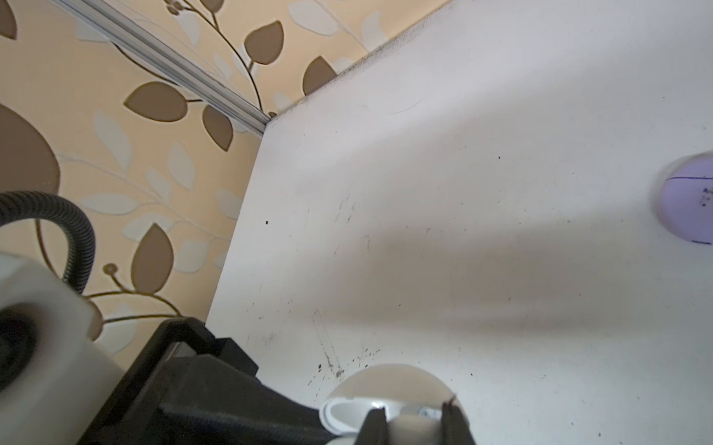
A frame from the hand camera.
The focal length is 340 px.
need distance the surface at <471, 280> to the surface at <334, 89>
Answer: About 436 mm, straight-line.
How far away does the surface at <343, 418> sit from the point where this was shot?
Answer: About 112 mm from the camera.
Depth estimate for the surface at <706, 136>, please.
Answer: 186 mm.
Estimate the distance from the camera to the surface at <334, 89>.
Answer: Around 603 mm.
The surface at <471, 280> is less than 210 mm from camera, true?
Answer: No.
